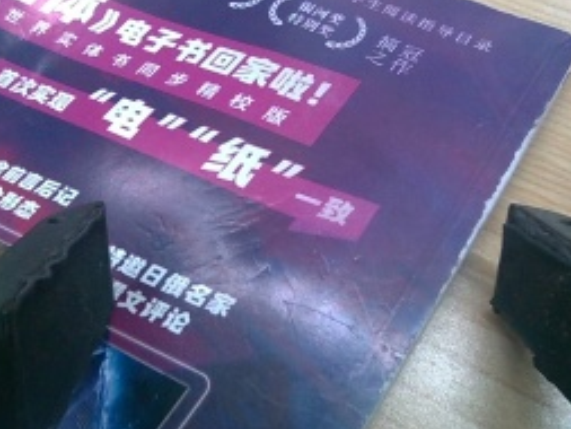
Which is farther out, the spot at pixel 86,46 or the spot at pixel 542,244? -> The spot at pixel 86,46.
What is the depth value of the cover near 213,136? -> 0.118 metres.
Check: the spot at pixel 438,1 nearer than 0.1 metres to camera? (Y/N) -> N.
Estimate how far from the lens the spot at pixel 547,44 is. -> 0.126 metres.
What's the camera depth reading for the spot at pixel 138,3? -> 0.140 metres.
